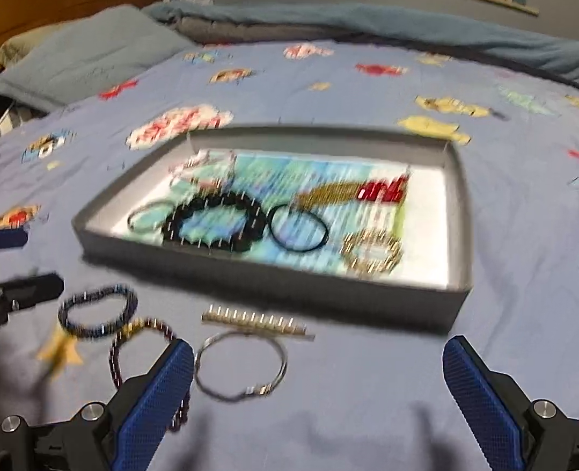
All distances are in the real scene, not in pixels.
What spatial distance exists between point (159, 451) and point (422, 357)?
139 mm

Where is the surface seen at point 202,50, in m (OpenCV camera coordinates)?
(-0.306, -0.627, 0.970)

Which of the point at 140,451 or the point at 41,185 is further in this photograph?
the point at 41,185

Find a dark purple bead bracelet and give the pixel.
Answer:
(137,347)

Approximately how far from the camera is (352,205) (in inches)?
10.29

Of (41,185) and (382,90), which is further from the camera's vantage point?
(382,90)

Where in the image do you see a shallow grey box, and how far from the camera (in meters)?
(265, 277), 0.179 meters

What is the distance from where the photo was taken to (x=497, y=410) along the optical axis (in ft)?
0.207

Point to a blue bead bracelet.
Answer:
(96, 309)

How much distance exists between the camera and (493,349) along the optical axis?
145 mm

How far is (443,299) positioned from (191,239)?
7.24 inches

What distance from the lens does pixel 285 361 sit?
15.6cm

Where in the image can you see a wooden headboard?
(24,4)

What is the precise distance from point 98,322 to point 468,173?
34.0cm

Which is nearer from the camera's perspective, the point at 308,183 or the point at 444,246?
the point at 444,246

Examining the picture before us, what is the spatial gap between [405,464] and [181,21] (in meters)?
1.495

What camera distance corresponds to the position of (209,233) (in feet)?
0.826

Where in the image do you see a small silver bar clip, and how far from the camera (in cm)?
(258,324), 17.8 cm

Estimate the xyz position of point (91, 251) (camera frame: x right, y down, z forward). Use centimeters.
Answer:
(-16.6, 1.1, 24.0)

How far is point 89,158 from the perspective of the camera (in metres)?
0.416

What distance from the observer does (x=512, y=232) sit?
213 millimetres

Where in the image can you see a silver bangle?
(242, 363)

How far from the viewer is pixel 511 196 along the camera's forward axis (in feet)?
0.831
